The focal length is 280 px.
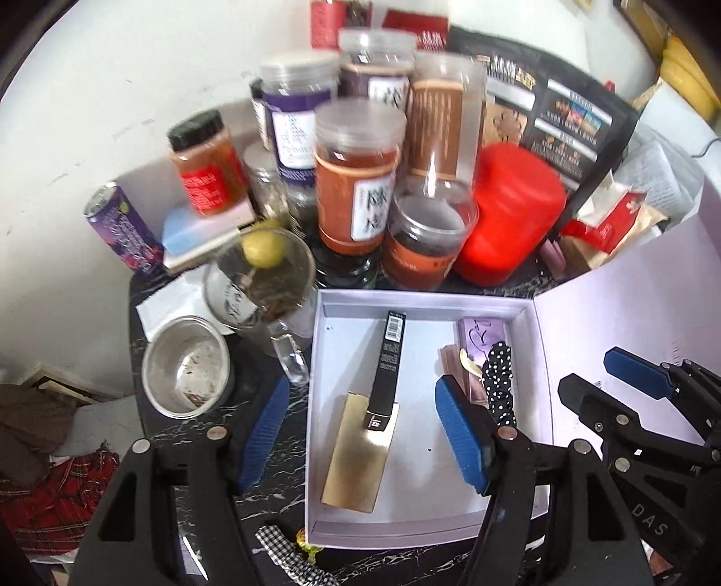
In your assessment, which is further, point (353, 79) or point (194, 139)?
point (194, 139)

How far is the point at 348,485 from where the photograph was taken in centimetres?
18.8

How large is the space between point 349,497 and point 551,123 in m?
0.420

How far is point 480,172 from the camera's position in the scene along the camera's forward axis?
218mm

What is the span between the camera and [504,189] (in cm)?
20.2

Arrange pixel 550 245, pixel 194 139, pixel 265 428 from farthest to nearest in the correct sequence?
pixel 550 245 > pixel 194 139 > pixel 265 428

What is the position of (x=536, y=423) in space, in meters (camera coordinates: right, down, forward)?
(0.177, 0.118, 0.215)

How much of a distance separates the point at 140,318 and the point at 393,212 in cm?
33.7

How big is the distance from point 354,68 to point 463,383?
0.291 m

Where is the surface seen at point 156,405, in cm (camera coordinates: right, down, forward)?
(-18.4, 9.1, 18.8)

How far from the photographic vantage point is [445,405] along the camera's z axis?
10.3 centimetres

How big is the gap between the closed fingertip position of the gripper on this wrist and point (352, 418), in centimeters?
10.2

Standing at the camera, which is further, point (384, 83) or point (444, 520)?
point (444, 520)

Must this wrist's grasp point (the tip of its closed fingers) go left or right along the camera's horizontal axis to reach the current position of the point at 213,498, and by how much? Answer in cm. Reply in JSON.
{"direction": "left", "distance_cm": 3.6}

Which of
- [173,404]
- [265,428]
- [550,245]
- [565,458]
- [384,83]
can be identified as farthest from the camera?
[550,245]

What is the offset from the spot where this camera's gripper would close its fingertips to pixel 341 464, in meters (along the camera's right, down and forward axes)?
(-0.014, 0.094, 0.066)

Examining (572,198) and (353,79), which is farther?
(572,198)

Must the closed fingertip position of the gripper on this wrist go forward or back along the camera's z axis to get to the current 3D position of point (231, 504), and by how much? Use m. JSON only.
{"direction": "back", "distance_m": 0.081}

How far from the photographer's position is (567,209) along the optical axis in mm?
274

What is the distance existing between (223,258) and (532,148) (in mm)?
343

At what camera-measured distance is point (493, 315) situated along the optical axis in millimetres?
277

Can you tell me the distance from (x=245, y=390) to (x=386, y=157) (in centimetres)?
24.5

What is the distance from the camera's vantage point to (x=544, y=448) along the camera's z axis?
0.067 metres

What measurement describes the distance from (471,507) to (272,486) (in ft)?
0.654

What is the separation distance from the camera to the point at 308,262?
201 millimetres

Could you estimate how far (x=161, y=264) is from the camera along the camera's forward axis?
12.01 inches

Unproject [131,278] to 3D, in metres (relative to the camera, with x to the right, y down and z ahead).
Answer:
(-0.343, -0.040, 0.310)
